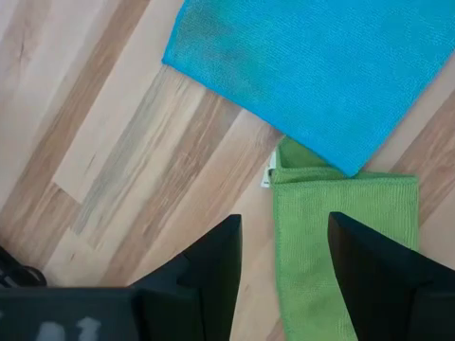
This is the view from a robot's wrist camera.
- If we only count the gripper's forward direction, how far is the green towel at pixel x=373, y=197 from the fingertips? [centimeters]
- 12.1 cm
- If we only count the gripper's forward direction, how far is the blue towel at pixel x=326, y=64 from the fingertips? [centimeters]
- 16.6 cm
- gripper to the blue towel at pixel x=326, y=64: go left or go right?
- right
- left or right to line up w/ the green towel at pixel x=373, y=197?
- right
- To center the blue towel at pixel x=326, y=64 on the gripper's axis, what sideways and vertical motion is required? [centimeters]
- right: 4.7 cm, then up: 5.4 cm
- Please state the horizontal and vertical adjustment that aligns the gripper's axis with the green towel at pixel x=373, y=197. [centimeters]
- right: 8.1 cm, then down: 4.3 cm
